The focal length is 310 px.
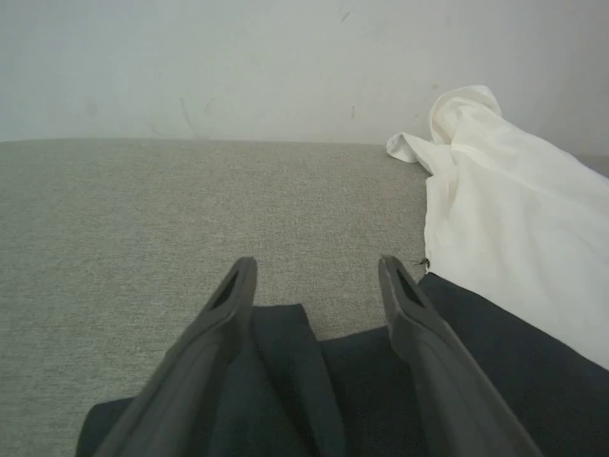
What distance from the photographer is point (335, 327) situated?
18.3cm

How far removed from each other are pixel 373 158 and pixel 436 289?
0.679 ft

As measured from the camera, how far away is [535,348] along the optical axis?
6.31 inches

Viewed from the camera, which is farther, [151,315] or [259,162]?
[259,162]

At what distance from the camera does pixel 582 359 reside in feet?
0.507

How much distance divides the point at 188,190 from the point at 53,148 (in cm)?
20.9

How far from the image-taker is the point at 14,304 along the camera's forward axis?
0.642 feet

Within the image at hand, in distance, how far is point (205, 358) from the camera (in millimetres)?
72

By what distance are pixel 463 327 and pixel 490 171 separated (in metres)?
0.181

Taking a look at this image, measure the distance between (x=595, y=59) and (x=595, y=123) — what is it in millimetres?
131

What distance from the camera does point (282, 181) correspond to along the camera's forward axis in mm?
304

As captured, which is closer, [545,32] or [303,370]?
[303,370]

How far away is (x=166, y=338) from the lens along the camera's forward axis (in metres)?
0.179

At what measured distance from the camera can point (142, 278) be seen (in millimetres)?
209

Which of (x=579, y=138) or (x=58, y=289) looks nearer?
(x=58, y=289)

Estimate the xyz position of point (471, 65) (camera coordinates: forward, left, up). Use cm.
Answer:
(45.9, -25.7, 25.2)

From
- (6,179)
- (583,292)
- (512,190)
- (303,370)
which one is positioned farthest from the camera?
(6,179)

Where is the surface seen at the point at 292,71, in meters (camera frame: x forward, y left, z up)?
(0.468, 0.018, 0.235)

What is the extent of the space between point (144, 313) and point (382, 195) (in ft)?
0.675

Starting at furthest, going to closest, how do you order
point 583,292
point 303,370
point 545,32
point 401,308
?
point 545,32 → point 583,292 → point 303,370 → point 401,308

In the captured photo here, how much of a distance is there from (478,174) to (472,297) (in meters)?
0.146

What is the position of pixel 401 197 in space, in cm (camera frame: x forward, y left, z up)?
(28.6, -8.9, 2.8)

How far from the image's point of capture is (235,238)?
238 millimetres
